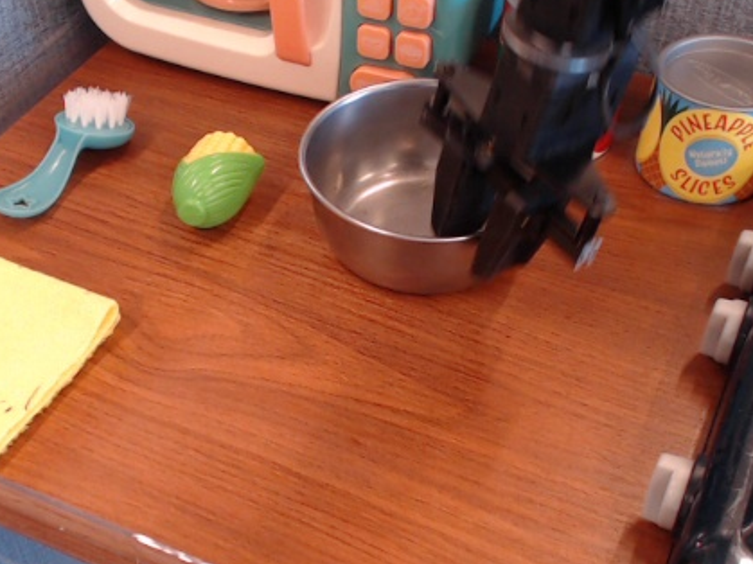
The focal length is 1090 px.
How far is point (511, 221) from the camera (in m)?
0.429
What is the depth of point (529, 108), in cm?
40.4
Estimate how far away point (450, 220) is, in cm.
47.1
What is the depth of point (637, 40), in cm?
40.1
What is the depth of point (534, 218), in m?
0.427
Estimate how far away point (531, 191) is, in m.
0.425
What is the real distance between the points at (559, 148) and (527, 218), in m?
0.030
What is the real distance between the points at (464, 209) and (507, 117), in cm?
6.3
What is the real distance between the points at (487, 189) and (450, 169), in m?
0.028
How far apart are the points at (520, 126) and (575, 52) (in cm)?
3.8
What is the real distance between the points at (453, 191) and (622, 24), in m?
0.105
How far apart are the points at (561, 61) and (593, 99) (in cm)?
3.8
